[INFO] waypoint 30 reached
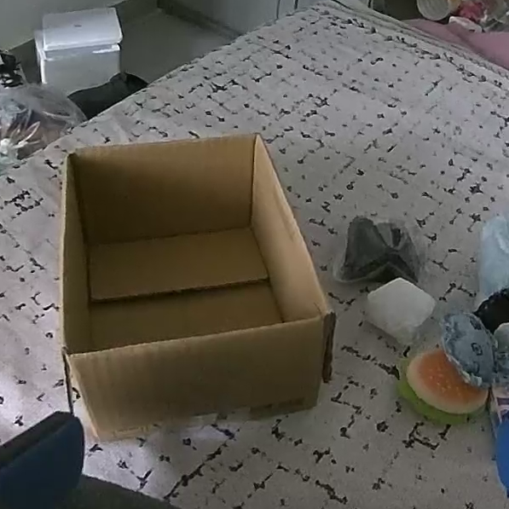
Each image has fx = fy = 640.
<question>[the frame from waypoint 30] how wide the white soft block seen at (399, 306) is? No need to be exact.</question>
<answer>~4 centimeters.</answer>
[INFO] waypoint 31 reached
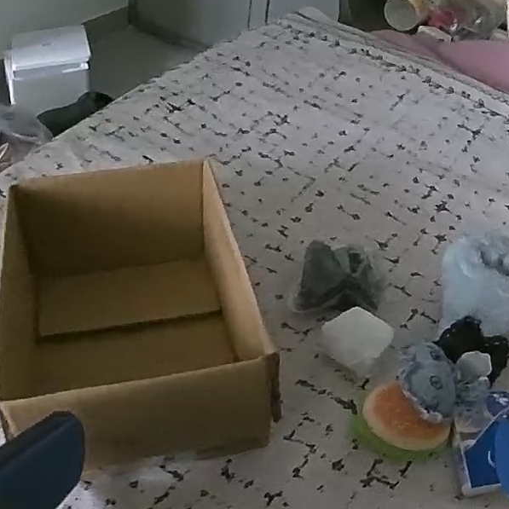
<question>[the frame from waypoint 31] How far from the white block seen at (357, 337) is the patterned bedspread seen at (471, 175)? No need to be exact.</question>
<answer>~29 centimeters.</answer>
